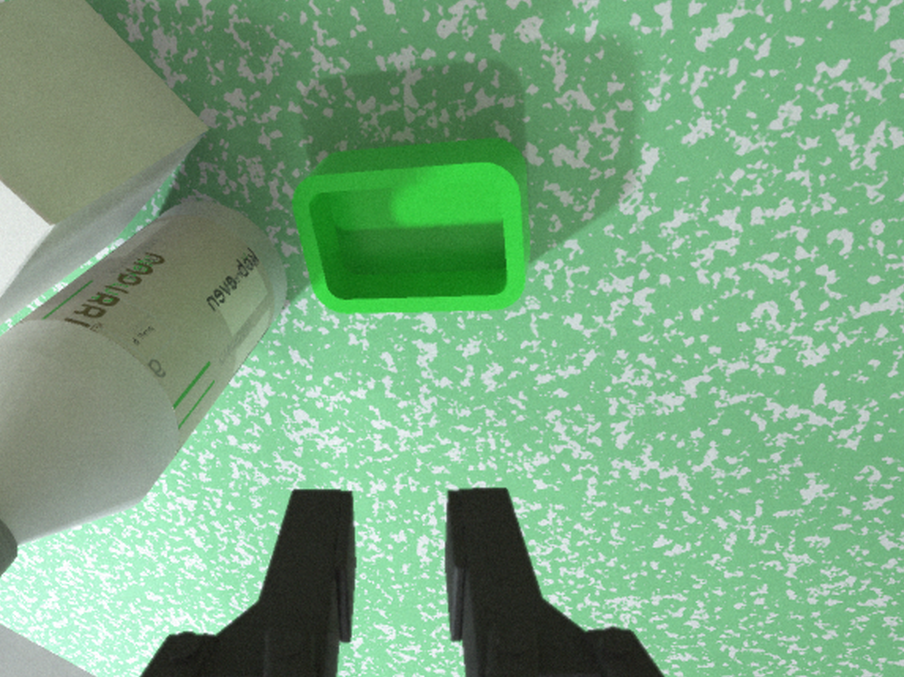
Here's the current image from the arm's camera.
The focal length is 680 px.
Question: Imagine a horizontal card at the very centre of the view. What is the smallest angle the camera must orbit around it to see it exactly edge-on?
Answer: 57 deg.

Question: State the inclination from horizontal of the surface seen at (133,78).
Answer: 90 deg.

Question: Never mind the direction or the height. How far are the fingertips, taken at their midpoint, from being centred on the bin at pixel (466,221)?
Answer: 2.7cm.

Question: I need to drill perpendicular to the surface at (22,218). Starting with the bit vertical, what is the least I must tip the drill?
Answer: 0 deg.

